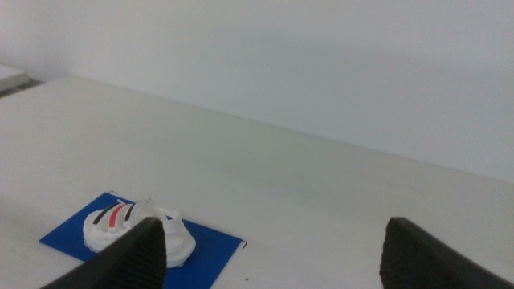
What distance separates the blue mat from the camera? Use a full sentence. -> The picture puts the blue mat at a depth of 40.4 centimeters.
